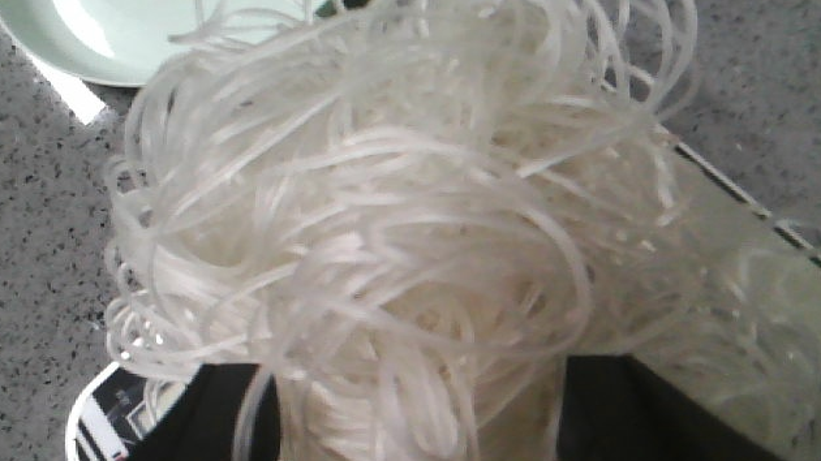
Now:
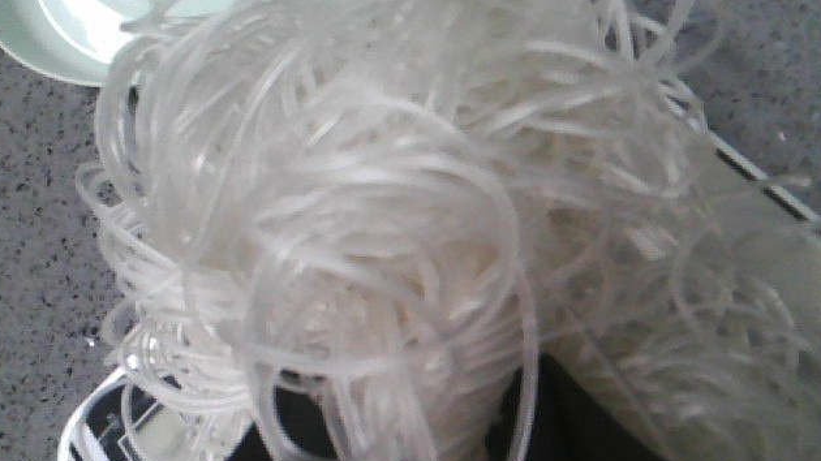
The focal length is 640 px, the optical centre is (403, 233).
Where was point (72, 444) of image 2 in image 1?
[80, 421]
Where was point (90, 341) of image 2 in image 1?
[95, 325]
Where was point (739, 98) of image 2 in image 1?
[702, 113]
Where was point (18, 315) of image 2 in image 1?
[23, 301]
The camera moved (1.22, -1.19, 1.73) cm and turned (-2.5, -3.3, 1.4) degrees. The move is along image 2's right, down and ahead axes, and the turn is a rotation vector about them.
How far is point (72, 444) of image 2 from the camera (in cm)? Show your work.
Same point in image 1: (80, 421)
Lens distortion: small
Corrected for the turn = (80, 421) rotated by (2.5, 3.3, -1.4) degrees = (133, 394)
Shift in x = 133 - 72 = 61 px
Pixels from centre = 133 - 403 = -270 px
Depth = (focal length · move right - pixels from centre · move ahead) / shift = (640 · 1.22 - (-270) · 1.73) / 61 = (780.8 - (-467.1)) / 61 = 1247.9 / 61 = 20.5 cm
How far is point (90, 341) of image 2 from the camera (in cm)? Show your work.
Same point in image 1: (95, 325)
Lens distortion: small
Corrected for the turn = (95, 325) rotated by (2.5, 3.3, -1.4) degrees = (143, 302)
Shift in x = 143 - 90 = 53 px
Pixels from centre = 143 - 403 = -260 px
Depth = (focal length · move right - pixels from centre · move ahead) / shift = (640 · 1.22 - (-260) · 1.73) / 53 = (780.8 - (-449.8)) / 53 = 1230.6 / 53 = 23.2 cm
